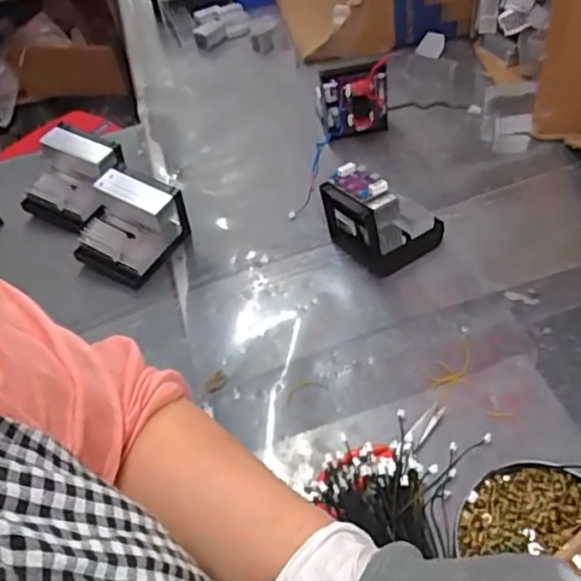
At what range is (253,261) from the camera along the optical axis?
85.4cm

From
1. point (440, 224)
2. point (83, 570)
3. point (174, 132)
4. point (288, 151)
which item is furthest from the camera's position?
point (174, 132)

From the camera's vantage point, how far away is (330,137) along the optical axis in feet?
3.346

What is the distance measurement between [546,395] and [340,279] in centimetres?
29.1

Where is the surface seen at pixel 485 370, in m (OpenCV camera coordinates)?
(0.221, 0.090, 0.697)

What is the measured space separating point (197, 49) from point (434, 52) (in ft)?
1.534

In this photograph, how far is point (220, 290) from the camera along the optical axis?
0.836m

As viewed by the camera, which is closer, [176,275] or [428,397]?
[428,397]

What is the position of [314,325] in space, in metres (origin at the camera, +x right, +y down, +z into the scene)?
(0.032, 0.042, 0.777)

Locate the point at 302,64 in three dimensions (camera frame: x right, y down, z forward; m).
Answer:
(0.026, -0.434, 1.216)

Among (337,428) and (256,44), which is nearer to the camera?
(337,428)

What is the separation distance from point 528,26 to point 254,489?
1.050 m

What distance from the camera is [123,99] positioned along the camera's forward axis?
6.305 ft

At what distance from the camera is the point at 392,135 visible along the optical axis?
1048mm

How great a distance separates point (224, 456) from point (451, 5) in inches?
44.61

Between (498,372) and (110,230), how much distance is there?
20.84 inches

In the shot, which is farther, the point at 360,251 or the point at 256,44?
the point at 256,44

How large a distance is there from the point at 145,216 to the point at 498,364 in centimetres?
48.4

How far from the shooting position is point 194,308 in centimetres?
82.9

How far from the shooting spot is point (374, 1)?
1.215m

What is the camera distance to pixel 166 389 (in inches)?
14.59

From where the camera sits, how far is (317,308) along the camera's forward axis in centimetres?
79.3

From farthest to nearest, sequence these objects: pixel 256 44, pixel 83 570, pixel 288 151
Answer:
pixel 256 44
pixel 288 151
pixel 83 570
